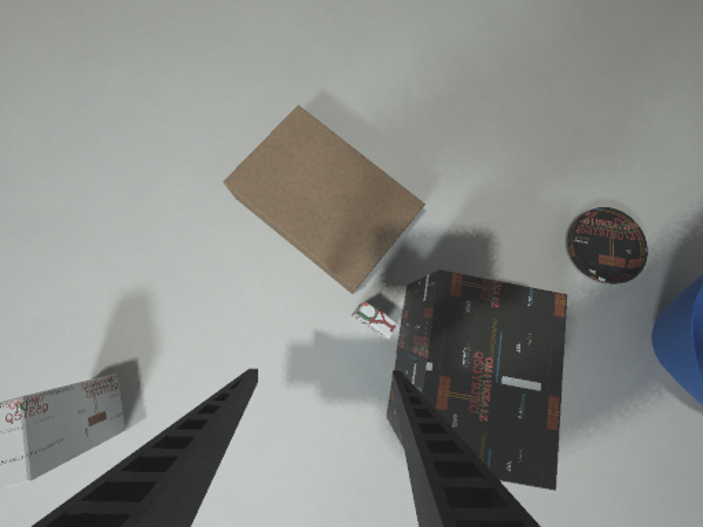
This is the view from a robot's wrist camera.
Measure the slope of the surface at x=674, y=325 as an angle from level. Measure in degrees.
61
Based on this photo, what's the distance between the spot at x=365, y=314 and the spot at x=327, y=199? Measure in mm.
78
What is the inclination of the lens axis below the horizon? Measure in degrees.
79
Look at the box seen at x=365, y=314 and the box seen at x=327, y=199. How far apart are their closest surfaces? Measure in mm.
8
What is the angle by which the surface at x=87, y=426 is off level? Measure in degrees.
90
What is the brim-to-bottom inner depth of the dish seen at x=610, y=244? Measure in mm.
8
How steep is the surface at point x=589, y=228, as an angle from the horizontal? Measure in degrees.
0
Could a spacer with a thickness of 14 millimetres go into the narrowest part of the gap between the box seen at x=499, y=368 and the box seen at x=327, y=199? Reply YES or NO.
YES
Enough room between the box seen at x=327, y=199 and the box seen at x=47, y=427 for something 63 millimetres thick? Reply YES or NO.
YES
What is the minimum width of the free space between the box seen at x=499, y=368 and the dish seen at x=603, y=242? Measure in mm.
64
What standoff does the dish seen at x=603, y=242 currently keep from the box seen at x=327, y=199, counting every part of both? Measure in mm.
111
